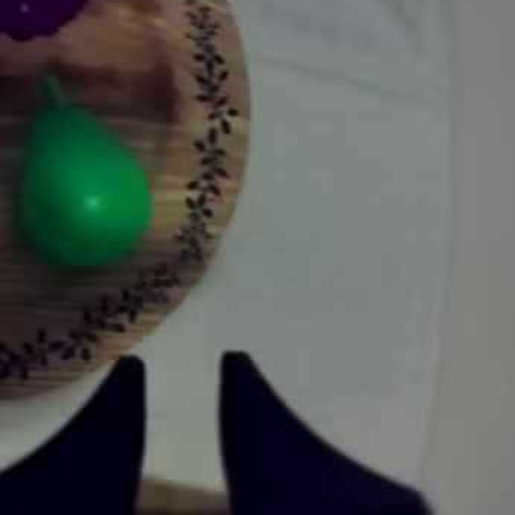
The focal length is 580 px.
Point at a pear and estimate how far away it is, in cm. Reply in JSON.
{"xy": [81, 201], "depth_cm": 24.4}
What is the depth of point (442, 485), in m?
0.417
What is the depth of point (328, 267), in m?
0.371
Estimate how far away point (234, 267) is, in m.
0.343
